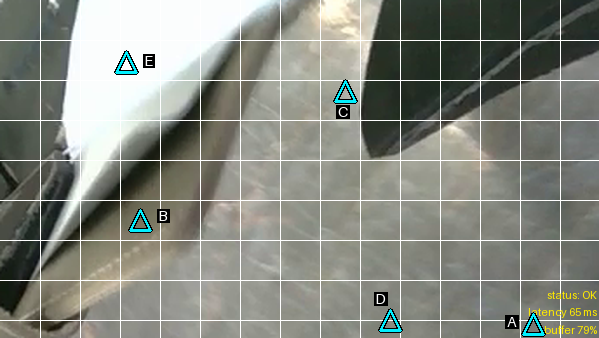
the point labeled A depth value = 0.333 metres
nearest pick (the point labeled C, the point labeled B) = The point labeled B
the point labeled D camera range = 0.365 metres
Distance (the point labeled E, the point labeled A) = 0.211 metres
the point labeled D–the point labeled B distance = 0.255 metres
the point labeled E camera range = 0.212 metres
